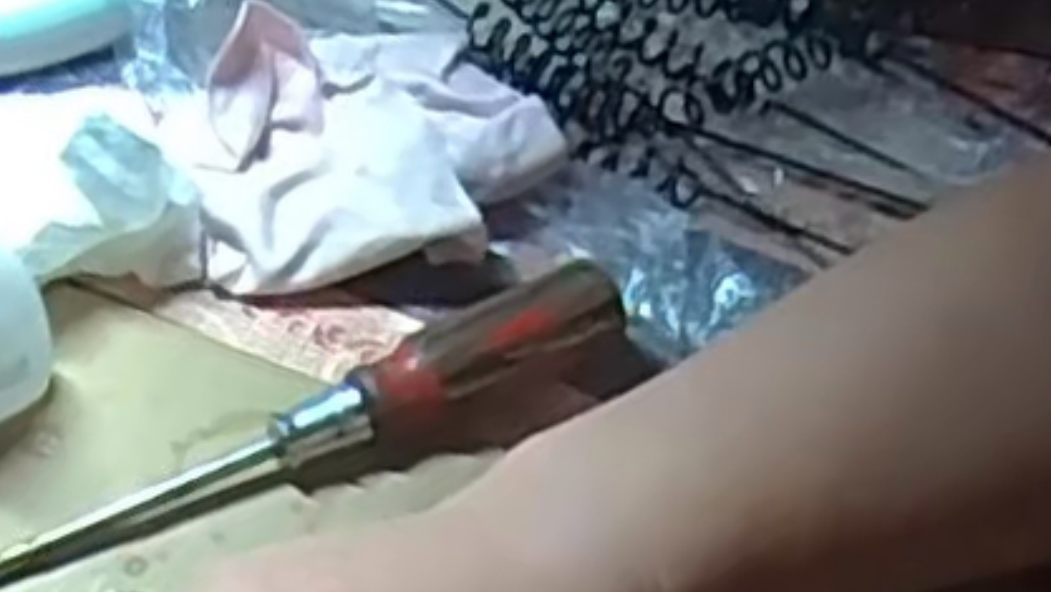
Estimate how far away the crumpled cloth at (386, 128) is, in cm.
39.1
